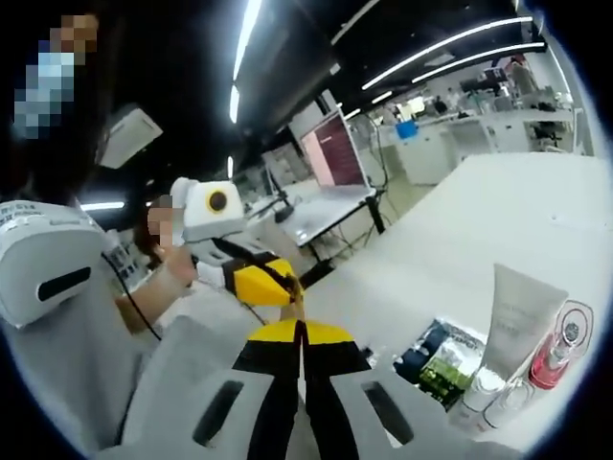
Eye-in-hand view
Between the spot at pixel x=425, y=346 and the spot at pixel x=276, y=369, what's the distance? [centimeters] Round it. 26
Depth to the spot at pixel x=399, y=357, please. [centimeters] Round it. 22
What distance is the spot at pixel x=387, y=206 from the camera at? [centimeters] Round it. 263
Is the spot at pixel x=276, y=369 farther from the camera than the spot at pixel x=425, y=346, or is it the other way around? spot at pixel x=425, y=346
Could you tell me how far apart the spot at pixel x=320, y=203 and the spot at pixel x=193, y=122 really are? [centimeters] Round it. 307
